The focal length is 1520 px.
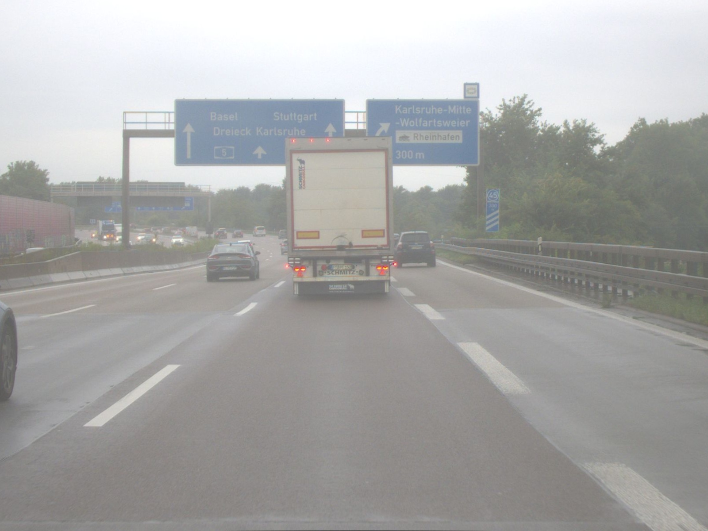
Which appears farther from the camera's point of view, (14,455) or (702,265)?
(702,265)

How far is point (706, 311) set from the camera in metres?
25.8

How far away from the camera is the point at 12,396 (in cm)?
1500

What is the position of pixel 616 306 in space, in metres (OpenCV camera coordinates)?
(5.42, 0.84, 31.30)

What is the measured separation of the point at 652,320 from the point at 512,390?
11808 mm

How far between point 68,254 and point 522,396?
4845 cm

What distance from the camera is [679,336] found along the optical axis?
915 inches

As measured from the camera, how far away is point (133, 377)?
56.0 ft

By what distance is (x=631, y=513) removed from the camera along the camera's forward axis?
27.9 ft

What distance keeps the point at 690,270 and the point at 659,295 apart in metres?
1.50

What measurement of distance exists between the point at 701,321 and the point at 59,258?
40075mm

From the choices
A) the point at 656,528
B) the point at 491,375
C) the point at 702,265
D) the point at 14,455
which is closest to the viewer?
the point at 656,528

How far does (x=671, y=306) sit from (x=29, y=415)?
17302mm

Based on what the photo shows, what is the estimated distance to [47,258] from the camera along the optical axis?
5459 centimetres

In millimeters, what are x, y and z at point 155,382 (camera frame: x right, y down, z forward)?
(-2149, 1262, 16376)

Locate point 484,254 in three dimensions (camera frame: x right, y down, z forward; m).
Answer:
(6.21, -0.52, 72.26)

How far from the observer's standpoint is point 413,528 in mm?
8056

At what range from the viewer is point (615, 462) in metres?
10.6

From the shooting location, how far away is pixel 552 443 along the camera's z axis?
37.8ft

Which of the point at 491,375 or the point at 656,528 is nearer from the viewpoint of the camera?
the point at 656,528

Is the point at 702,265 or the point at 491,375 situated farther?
the point at 702,265

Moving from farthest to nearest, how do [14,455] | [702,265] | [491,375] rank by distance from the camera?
[702,265], [491,375], [14,455]

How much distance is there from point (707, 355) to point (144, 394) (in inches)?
312
